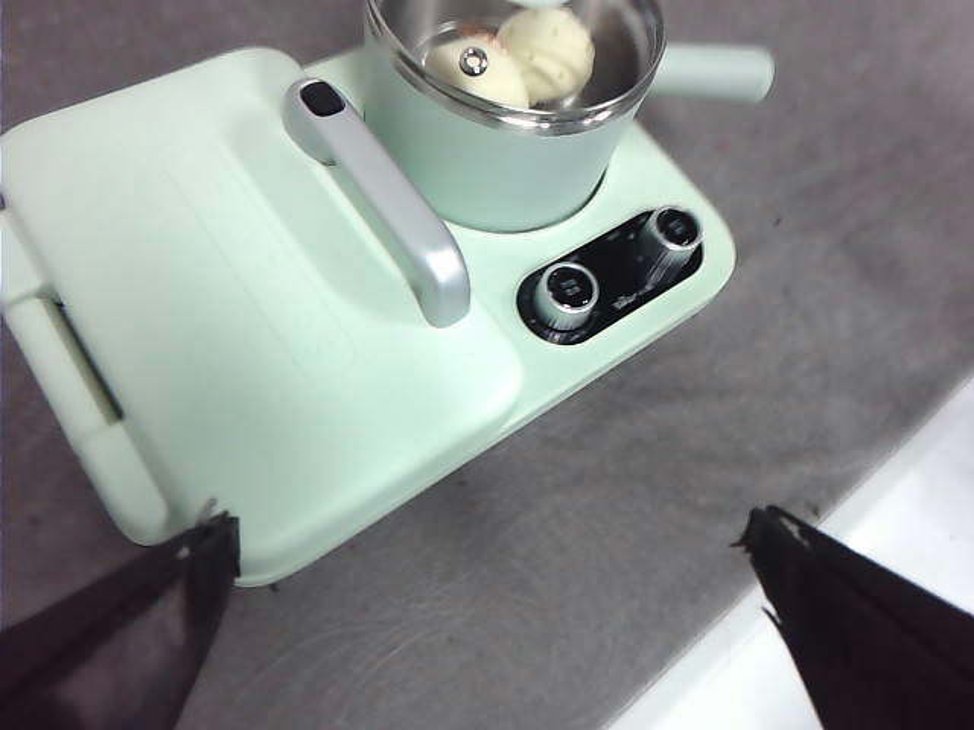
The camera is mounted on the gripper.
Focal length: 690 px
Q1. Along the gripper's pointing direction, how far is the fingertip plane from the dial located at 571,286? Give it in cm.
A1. ~26.0 centimetres

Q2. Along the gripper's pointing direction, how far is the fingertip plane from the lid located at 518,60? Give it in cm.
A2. ~29.5 centimetres

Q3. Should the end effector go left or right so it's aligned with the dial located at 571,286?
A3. Right

